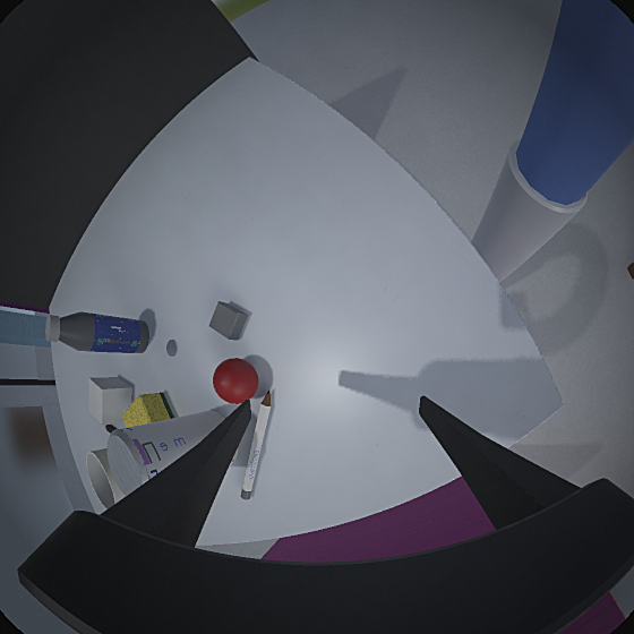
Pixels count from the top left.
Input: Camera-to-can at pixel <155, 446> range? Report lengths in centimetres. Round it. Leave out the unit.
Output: 16
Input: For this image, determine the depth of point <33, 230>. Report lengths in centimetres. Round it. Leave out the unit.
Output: 37
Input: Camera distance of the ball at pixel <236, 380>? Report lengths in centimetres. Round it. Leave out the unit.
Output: 22
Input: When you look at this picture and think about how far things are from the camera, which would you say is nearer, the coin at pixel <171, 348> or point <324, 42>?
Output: coin at pixel <171, 348>
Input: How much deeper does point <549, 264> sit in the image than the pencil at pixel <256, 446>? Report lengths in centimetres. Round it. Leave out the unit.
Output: 48
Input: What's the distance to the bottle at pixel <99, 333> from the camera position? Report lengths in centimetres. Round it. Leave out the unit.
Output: 25
